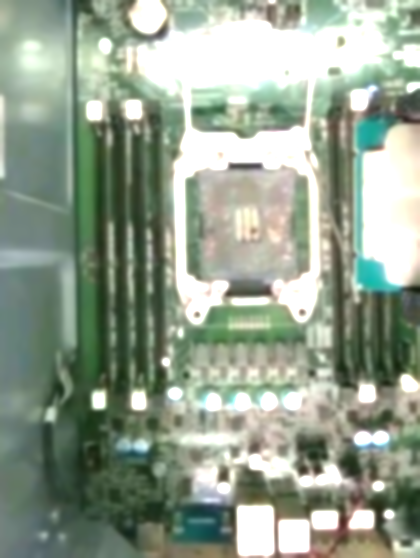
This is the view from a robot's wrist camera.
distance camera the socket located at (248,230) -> 302 millimeters
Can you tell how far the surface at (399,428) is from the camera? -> 308 millimeters
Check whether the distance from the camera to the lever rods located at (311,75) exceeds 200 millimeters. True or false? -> True
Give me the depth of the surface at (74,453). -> 297 millimeters
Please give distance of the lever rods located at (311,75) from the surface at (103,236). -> 140 millimeters
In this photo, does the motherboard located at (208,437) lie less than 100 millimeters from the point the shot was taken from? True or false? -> False
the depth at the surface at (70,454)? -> 288 millimeters
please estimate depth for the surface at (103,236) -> 303 millimeters
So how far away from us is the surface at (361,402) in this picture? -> 307 millimeters
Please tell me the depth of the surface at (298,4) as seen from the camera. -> 300 millimeters
